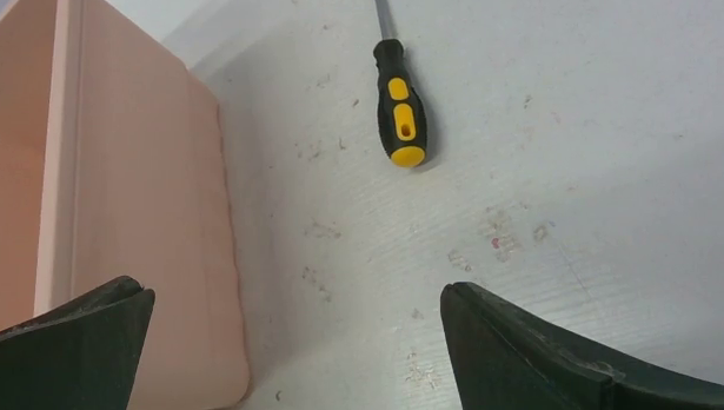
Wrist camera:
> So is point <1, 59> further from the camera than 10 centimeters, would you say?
Yes
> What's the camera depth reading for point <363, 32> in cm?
Roughly 34 centimeters
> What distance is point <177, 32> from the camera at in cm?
Roughly 45 centimeters
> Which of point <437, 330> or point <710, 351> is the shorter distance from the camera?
Point <710, 351>
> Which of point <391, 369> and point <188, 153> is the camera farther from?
Point <188, 153>
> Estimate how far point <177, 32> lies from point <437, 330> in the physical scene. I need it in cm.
Roughly 36 centimeters
